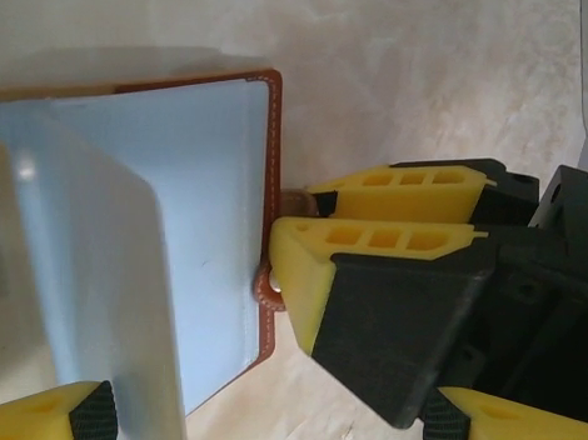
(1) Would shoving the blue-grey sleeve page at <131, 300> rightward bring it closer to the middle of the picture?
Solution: Yes
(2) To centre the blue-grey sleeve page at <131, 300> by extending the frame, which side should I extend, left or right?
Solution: Left
